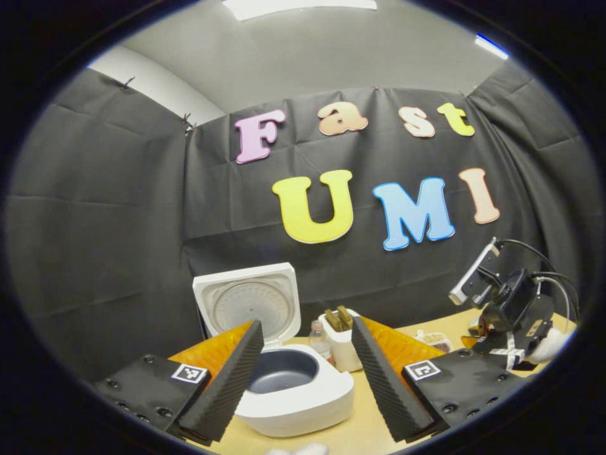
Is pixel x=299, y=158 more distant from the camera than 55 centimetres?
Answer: Yes.
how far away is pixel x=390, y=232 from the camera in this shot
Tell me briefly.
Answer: Estimated at 81.1 centimetres.
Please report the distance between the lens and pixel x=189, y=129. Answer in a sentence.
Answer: I'd estimate 105.8 centimetres.
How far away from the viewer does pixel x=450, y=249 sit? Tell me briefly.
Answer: Looks like 74.6 centimetres.
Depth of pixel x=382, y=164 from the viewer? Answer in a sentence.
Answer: It's 84.8 centimetres away.
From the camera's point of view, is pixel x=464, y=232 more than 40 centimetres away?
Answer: Yes.
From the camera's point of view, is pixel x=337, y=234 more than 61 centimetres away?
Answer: Yes.
